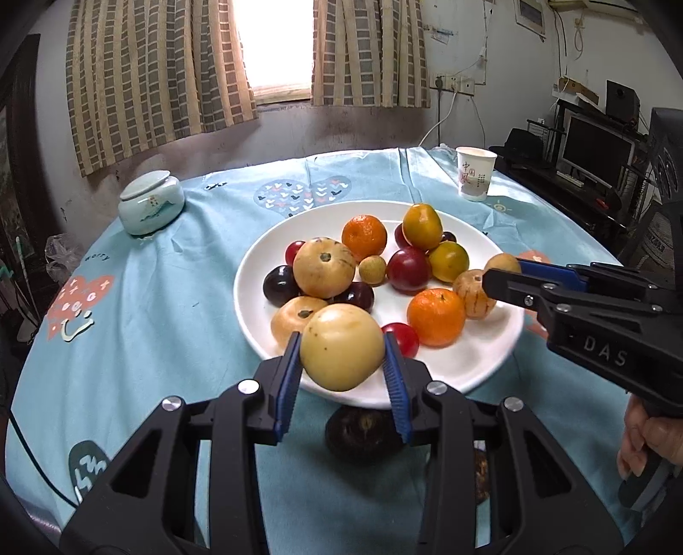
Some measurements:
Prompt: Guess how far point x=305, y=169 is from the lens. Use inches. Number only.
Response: 19.6

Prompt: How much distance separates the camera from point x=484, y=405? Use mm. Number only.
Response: 70

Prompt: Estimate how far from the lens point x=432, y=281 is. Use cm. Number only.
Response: 24.2

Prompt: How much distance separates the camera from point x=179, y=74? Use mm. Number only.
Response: 565

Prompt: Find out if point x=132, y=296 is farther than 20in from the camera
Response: No.

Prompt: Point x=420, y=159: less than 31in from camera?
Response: Yes.

